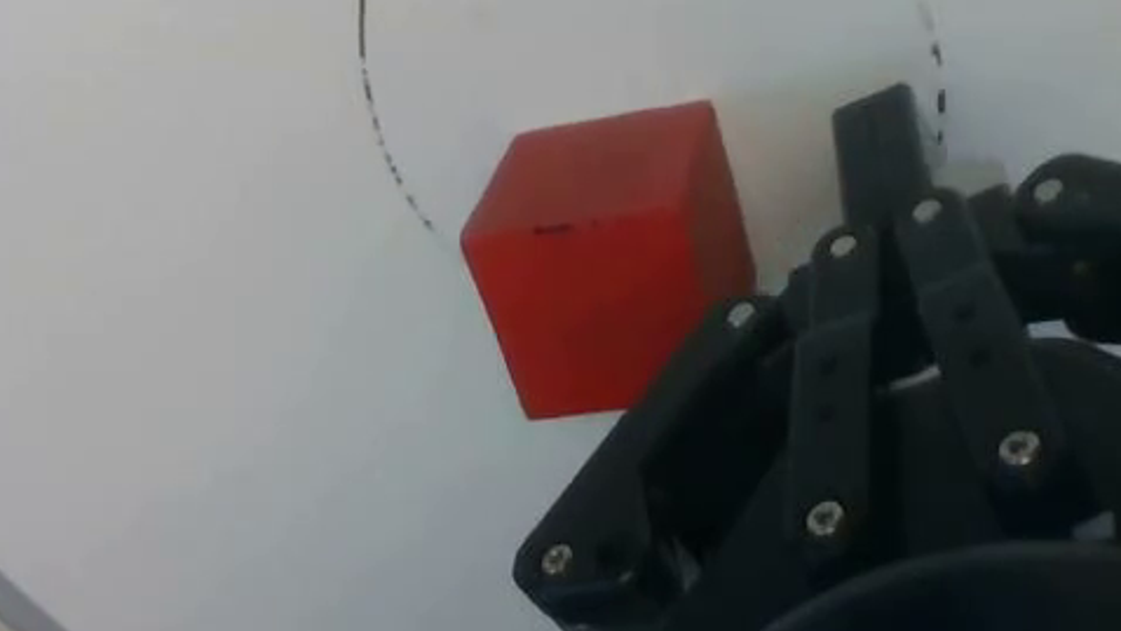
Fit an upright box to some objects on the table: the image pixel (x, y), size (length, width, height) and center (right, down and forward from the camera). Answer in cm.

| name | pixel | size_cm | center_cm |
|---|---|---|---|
| red cube | [592, 252] | [4.9, 4.6, 5.4] | [1.5, -1.5, 31.7] |

